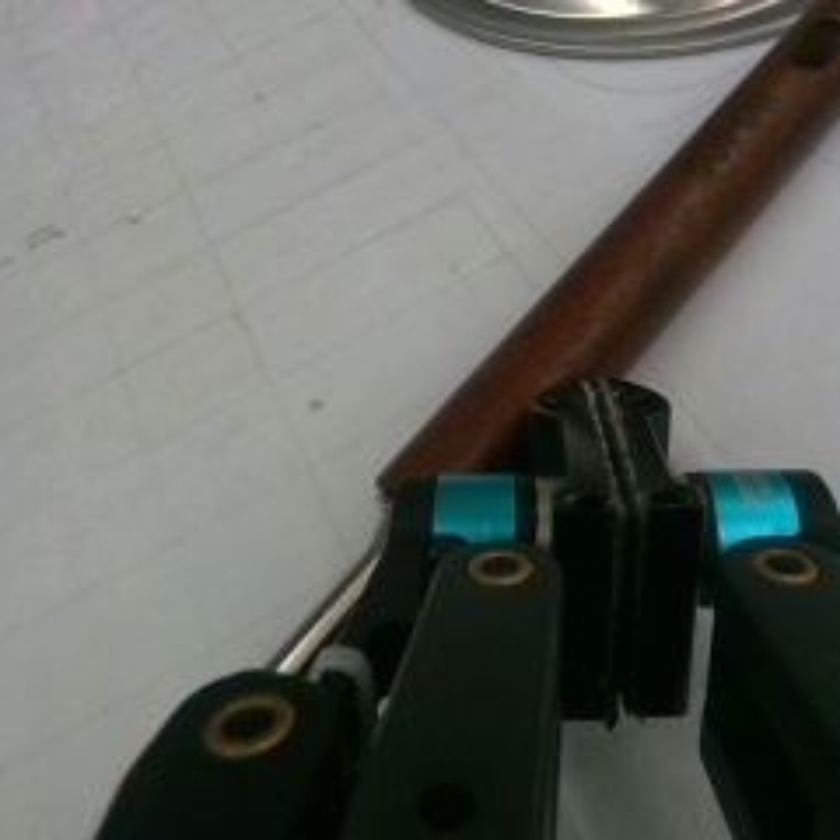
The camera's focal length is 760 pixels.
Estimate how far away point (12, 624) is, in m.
0.11
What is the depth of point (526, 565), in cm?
7.0
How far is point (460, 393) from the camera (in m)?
0.10
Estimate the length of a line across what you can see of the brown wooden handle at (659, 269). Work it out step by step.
Real span: about 1.6 cm
Edges: (612, 226), (687, 294)
Span in the image = sqrt((687 - 612)^2 + (294 - 226)^2) = 101 px
